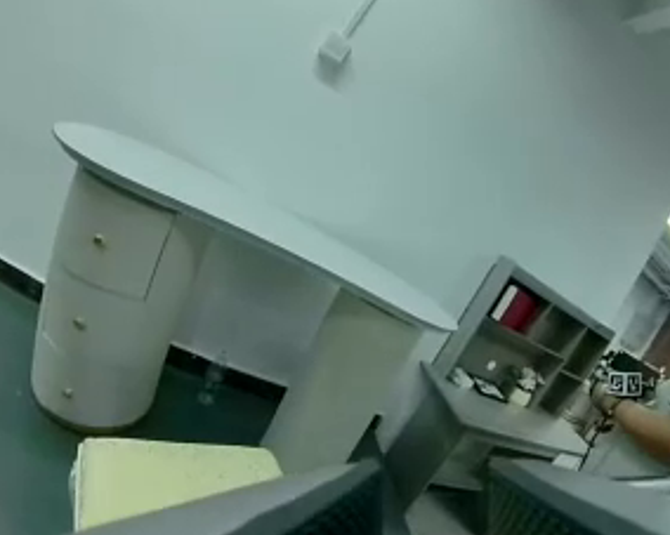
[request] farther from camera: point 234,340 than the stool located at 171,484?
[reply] yep
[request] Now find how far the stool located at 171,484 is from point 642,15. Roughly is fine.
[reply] approximately 2.3 metres
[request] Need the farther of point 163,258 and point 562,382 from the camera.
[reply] point 562,382
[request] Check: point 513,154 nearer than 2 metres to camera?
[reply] yep
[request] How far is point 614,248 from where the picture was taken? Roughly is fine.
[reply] approximately 1.4 metres
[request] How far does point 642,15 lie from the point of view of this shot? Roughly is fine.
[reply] approximately 1.0 metres
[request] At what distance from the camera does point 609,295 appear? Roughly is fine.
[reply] approximately 1.5 metres
